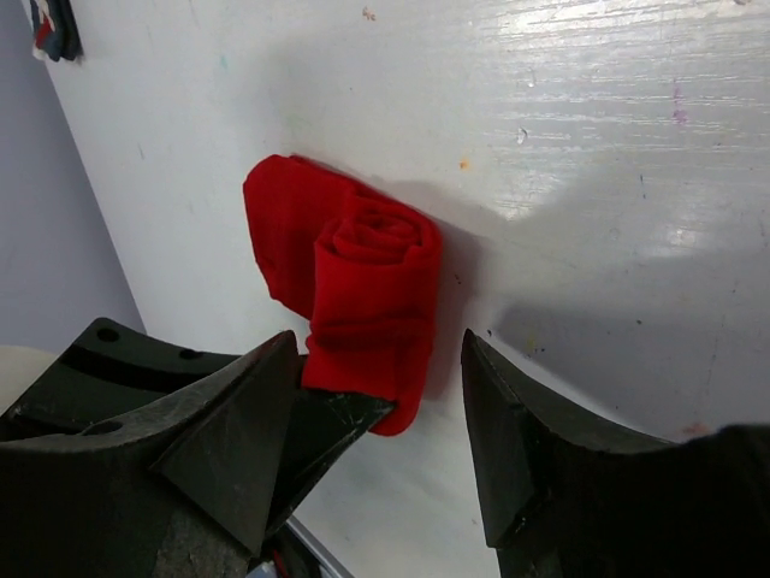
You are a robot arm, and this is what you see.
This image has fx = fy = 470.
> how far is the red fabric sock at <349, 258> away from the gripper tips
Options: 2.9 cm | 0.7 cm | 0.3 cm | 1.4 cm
2.9 cm
